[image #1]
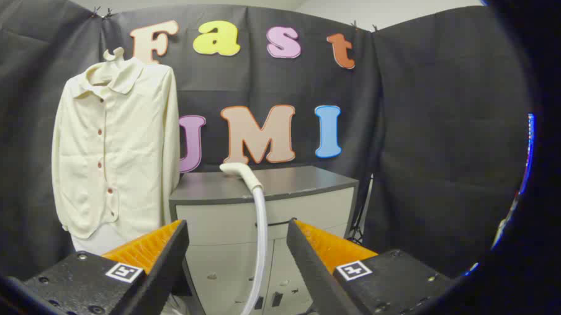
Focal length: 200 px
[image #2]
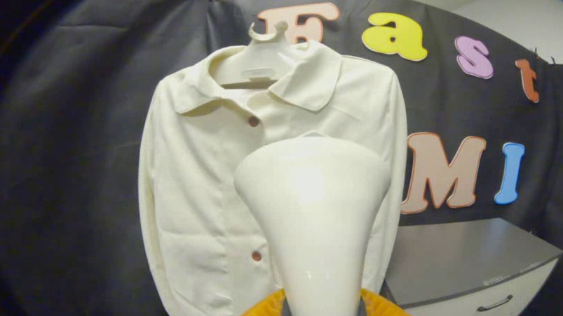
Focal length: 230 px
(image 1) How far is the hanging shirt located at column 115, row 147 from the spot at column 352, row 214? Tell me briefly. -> Estimated: 29.5 inches.
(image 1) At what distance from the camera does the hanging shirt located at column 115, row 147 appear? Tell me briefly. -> 15.8 inches or so.
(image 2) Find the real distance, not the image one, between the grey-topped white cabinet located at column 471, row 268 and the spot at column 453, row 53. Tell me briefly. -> Approximately 32.6 inches.
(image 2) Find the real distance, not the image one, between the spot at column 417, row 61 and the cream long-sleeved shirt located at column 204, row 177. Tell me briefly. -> It's about 29.8 inches.
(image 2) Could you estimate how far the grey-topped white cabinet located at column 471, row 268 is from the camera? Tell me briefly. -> It's roughly 11.0 inches from the lens.
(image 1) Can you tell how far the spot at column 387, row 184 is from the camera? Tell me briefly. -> 45.4 inches or so.
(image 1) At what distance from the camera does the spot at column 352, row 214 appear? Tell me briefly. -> 25.0 inches.
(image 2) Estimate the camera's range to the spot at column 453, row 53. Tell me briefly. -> Close to 23.3 inches.
